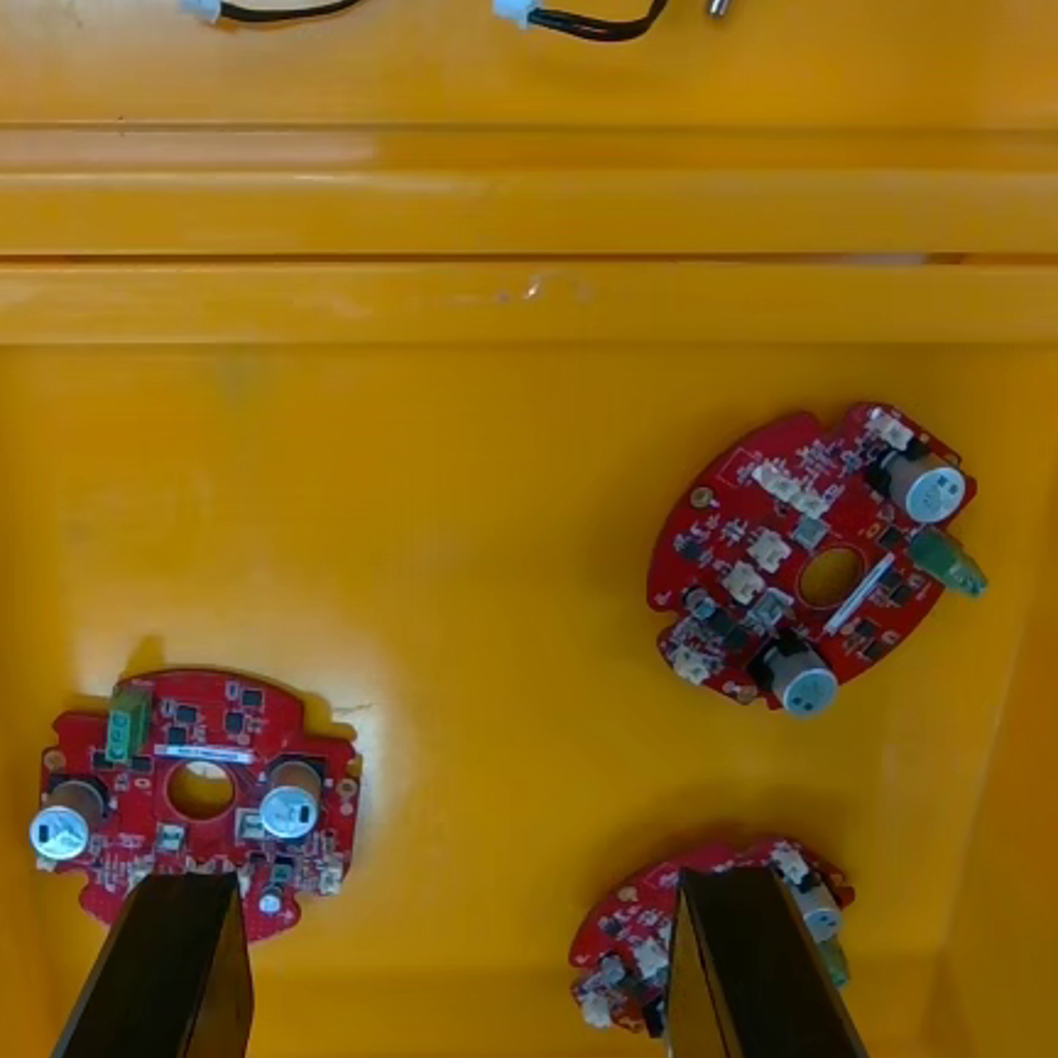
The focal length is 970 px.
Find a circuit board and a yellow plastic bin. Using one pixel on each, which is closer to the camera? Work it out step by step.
Circuit board: pixel (238, 728), depth: about 27.6 cm
Yellow plastic bin: pixel (417, 368), depth: about 24.5 cm
Depths: 24.5 < 27.6
Closer: yellow plastic bin
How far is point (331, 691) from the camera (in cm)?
27.8
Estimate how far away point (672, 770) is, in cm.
29.3
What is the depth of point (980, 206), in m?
0.174
